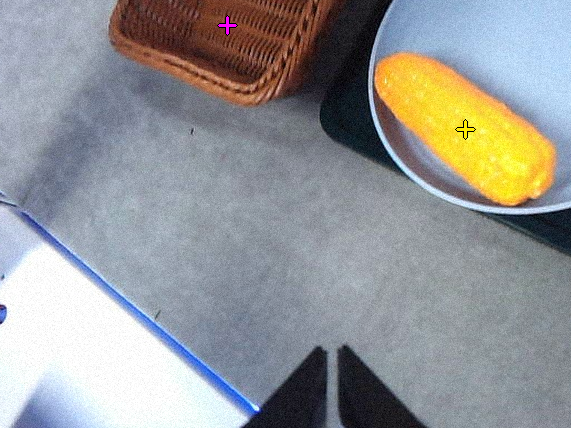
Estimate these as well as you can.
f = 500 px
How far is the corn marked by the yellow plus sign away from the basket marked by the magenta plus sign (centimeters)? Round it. Measured in 3D, the distance from the corn marked by the yellow plus sign to the basket marked by the magenta plus sign is 25 cm.
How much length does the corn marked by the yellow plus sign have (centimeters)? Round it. Lengthwise, the corn marked by the yellow plus sign comes in at around 13 cm.
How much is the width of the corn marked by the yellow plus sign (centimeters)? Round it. Side to side, the width of the corn marked by the yellow plus sign is about 5 cm.
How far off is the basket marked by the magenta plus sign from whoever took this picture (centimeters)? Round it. The z-distance from the camera to the basket marked by the magenta plus sign is 43 cm.
